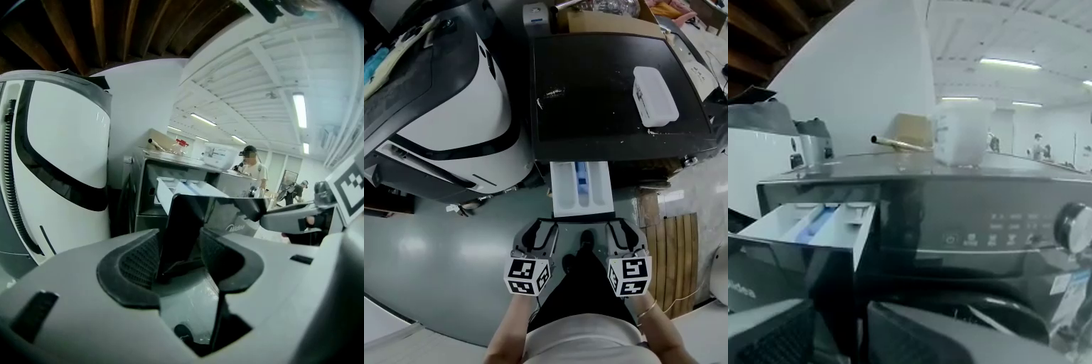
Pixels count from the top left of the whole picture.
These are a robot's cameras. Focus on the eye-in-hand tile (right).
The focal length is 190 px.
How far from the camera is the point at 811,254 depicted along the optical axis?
0.085 meters

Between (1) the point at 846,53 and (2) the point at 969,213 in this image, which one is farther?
(1) the point at 846,53

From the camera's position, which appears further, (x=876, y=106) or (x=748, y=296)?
(x=876, y=106)

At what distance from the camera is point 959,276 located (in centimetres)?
23.7

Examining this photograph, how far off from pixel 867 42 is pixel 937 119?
62.58 inches

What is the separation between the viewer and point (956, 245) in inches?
9.11

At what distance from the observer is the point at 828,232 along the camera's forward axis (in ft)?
0.559

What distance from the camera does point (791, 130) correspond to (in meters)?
0.609

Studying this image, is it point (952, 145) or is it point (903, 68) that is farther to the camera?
point (903, 68)

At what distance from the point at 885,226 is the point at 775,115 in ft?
1.822

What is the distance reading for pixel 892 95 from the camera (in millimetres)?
1607

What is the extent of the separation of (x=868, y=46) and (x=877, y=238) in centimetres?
176.2

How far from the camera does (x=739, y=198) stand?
14.13 inches

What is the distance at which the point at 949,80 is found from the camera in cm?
450.9

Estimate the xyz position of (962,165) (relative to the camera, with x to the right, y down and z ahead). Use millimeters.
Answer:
(83, -27, 309)

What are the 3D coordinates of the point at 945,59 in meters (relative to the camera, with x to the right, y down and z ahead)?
(0.862, -2.551, 3.879)

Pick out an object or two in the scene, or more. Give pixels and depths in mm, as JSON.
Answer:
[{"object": "drawer", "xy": [809, 224], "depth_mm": 179}]

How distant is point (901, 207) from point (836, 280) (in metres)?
0.146
